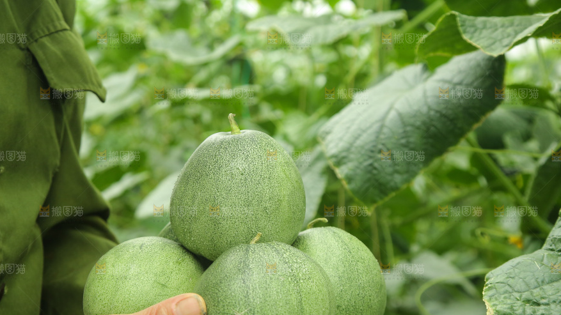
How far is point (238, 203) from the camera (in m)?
0.626
